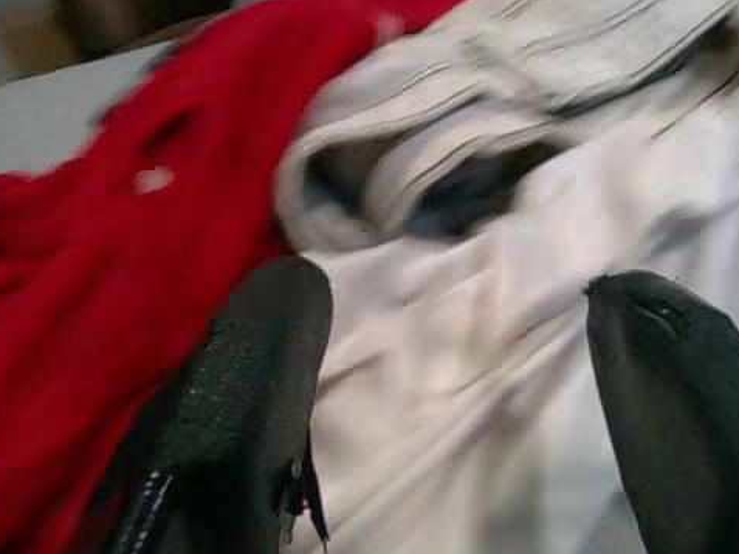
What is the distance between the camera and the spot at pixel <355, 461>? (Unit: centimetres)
13.6 centimetres
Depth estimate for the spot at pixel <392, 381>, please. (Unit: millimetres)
145 millimetres
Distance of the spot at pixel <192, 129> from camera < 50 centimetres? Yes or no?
yes
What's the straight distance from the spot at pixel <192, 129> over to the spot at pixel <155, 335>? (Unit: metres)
0.081 metres
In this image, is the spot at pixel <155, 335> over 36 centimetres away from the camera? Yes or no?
no
